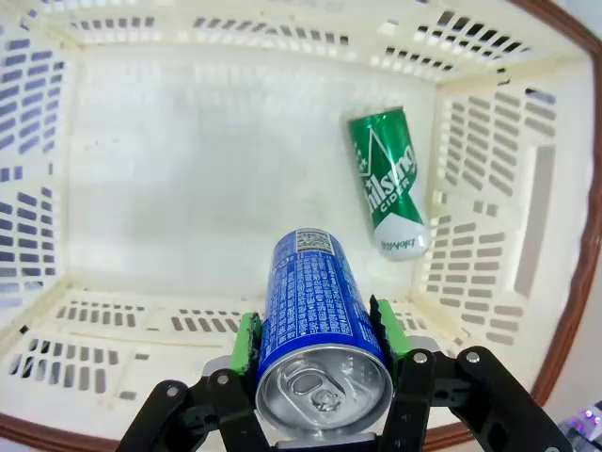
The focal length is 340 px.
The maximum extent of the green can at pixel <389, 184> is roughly 12.7 centimeters.
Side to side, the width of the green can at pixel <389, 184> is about 4.7 centimeters.
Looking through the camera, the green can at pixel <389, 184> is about 27.7 centimeters away.
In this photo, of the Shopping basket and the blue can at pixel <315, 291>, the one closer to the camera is the blue can.
